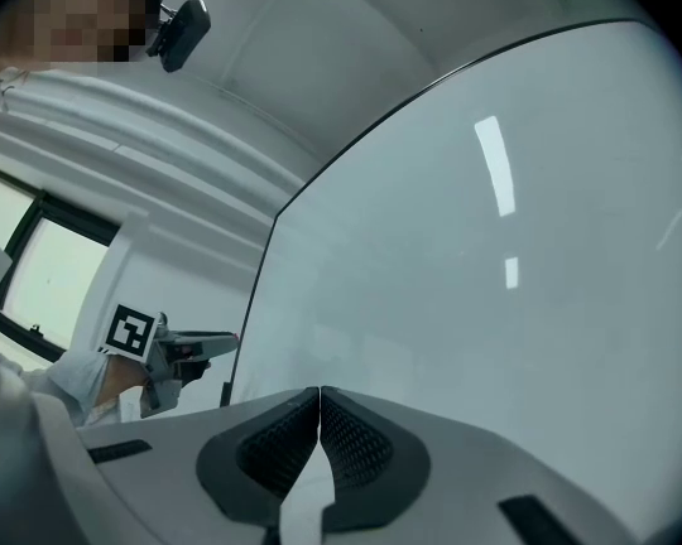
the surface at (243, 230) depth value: 46.4 inches
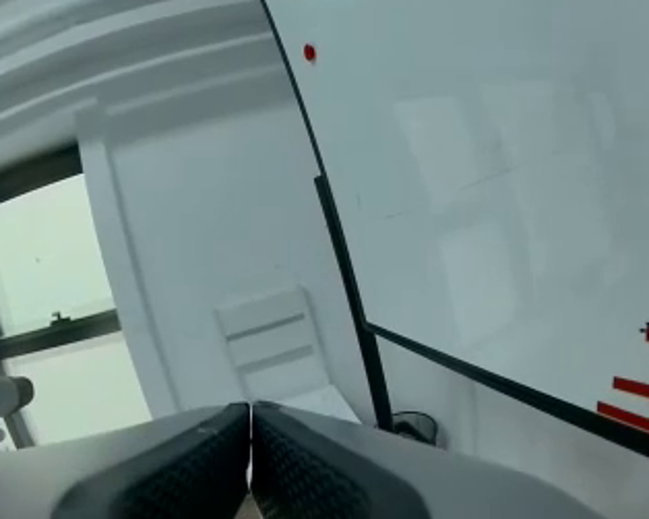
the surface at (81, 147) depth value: 37.5 inches
